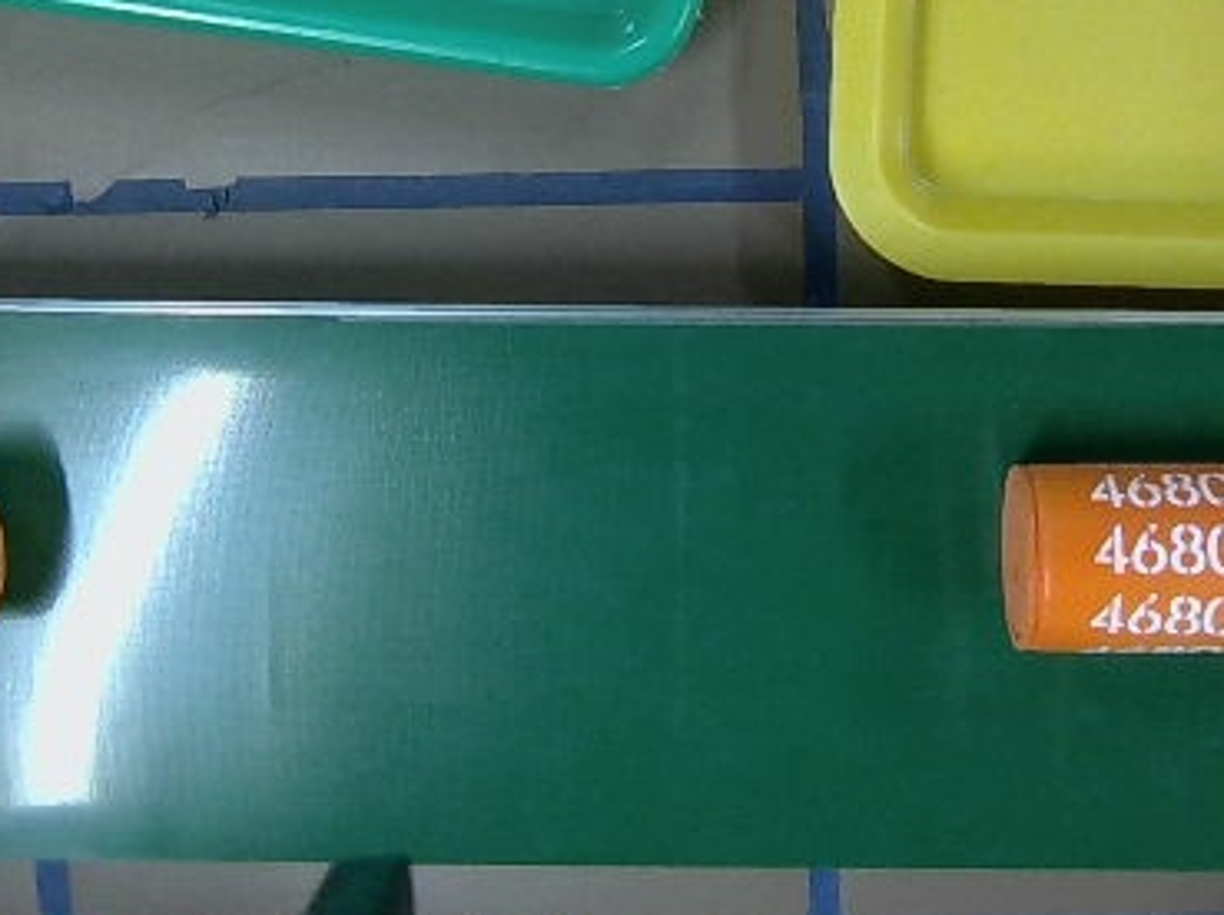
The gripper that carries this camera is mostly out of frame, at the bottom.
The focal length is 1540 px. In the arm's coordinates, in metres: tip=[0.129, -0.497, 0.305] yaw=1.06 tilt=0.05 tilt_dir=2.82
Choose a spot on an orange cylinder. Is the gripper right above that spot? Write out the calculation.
Orange cylinder: pixel (1169, 558)
Spot straight below the gripper: (818, 494)
Offset right in the picture ≈ 0.083 m
Offset up in the picture ≈ -0.013 m
Picture right, in the arm's axes = (cos(yaw), sin(yaw)) = (cos(1.06), sin(1.06)) = (0.489, 0.872)
Picture up, in the arm's axes = (-sin(yaw), cos(yaw)) = (-0.872, 0.489)
Move = offset right * picture right + offset up * picture up = 0.083 * (0.489, 0.872) + (-0.013) * (-0.872, 0.489) = (0.052, 0.066) m
Goal = tip + move = (0.129, -0.497) + (0.052, 0.066) = (0.181, -0.431) m
Length of the move = sqrt(0.052^2 + 0.066^2) = 0.084 m
Lined up (within 0.02 m)? 0.084 >= 0.02, so no
